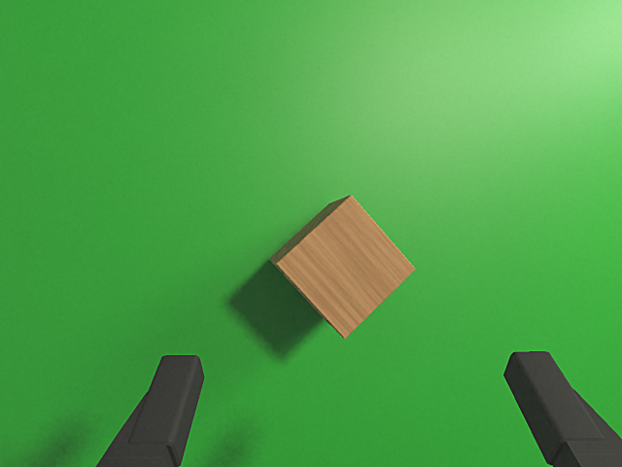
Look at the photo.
Relative to the camera, the block at (343, 265) sits at a depth of 19.0 cm.
In camera coordinates, the spot at pixel (205, 264) has a depth of 22.6 cm.
The image puts the spot at pixel (374, 465) at a depth of 24.2 cm.
From the viewpoint of this photo, the spot at pixel (76, 151) is 21.5 cm away.
